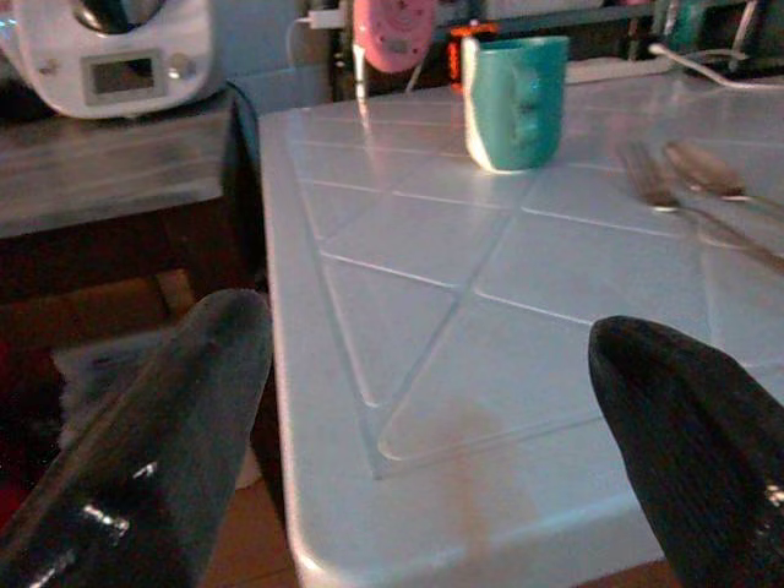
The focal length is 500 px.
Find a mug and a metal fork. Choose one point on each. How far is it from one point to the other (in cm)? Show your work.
Mug: pixel (512, 79), depth: about 34.9 cm
Metal fork: pixel (643, 172), depth: about 37.2 cm
Offset in the image plane: about 12.0 cm
Depth offset = 37.2 - 34.9 = 2.3 cm
Straight-line distance = sqrt(offset in the image plane^2 + depth offset^2) = sqrt(12.0^2 + 2.3^2) = 12.2 cm
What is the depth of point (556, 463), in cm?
16.2
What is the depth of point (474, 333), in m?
0.224
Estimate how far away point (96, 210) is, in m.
0.441
